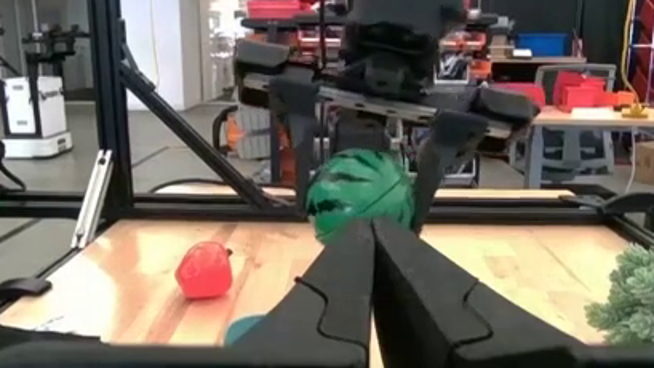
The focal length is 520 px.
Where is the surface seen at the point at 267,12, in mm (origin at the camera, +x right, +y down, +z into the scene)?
(-319, -927, 2726)

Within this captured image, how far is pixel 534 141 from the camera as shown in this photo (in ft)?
9.219

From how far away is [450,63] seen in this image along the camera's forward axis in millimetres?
2385

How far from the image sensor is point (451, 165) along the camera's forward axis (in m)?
0.325

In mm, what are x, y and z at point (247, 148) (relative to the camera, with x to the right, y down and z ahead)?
(-468, -214, 3018)

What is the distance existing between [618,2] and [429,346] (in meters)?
4.799

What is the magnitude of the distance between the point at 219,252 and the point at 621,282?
0.380 m

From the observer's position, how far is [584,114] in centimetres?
241.2

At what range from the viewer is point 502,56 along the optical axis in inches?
141.05

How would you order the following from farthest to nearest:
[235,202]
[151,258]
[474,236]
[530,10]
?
[530,10] → [235,202] → [474,236] → [151,258]

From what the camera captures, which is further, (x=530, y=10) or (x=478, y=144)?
(x=530, y=10)

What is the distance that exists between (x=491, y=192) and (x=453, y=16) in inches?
27.34

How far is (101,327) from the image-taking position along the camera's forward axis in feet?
1.669

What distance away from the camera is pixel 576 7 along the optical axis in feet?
13.399

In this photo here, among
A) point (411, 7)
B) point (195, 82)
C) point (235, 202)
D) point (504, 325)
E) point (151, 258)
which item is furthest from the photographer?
point (195, 82)

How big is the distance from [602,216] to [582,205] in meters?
0.043

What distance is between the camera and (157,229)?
0.776 meters

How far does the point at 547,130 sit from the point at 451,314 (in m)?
3.304

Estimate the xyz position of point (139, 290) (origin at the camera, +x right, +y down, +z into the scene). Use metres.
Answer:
(-0.209, 0.118, 0.583)

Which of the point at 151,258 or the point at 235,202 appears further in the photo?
the point at 235,202

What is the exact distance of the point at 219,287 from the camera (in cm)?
56.3

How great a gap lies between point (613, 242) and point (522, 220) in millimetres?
129

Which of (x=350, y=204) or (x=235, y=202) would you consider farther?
(x=235, y=202)
